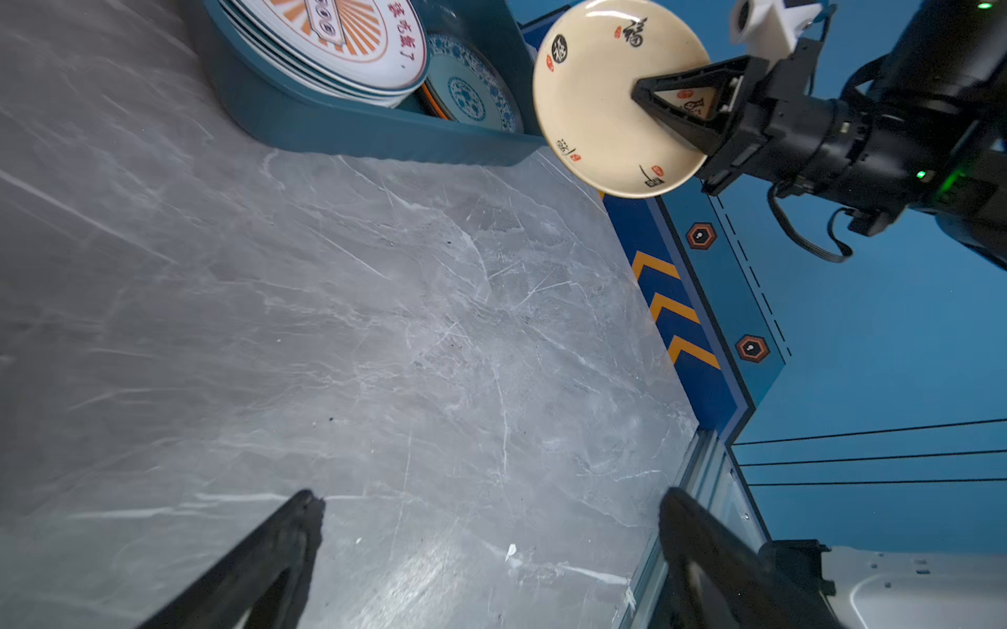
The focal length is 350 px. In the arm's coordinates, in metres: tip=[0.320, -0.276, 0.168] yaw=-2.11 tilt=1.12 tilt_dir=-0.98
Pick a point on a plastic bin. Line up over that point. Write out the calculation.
Plastic bin: pixel (295, 119)
Where the gripper would land: (299, 511)
Gap right in the picture: about -0.064 m
Gap up in the picture: about 0.203 m
Picture right, in the arm's axes = (cos(yaw), sin(yaw)) = (cos(-2.11), sin(-2.11)) = (-0.513, -0.858)
Picture up, in the arm's axes = (-sin(yaw), cos(yaw)) = (0.858, -0.513)
Move = gap right * picture right + gap up * picture up = -0.064 * (-0.513, -0.858) + 0.203 * (0.858, -0.513) = (0.207, -0.049) m
Goal = tip + move = (0.320, -0.276) + (0.207, -0.049) = (0.527, -0.325) m
Length of the move = sqrt(0.207^2 + (-0.049)^2) = 0.213 m
Lined up before the move (within 0.02 m)? 0.213 >= 0.02, so no
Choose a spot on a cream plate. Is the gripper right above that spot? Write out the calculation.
Cream plate: pixel (613, 42)
Where the gripper would land: (299, 511)
Gap right in the picture: about 0.111 m
Gap up in the picture: about 0.313 m
Picture right, in the arm's axes = (cos(yaw), sin(yaw)) = (cos(-2.11), sin(-2.11)) = (-0.513, -0.858)
Picture up, in the arm's axes = (-sin(yaw), cos(yaw)) = (0.858, -0.513)
Move = gap right * picture right + gap up * picture up = 0.111 * (-0.513, -0.858) + 0.313 * (0.858, -0.513) = (0.212, -0.256) m
Goal = tip + move = (0.320, -0.276) + (0.212, -0.256) = (0.532, -0.532) m
Length of the move = sqrt(0.212^2 + (-0.256)^2) = 0.332 m
Lined up (within 0.02 m)? 0.332 >= 0.02, so no
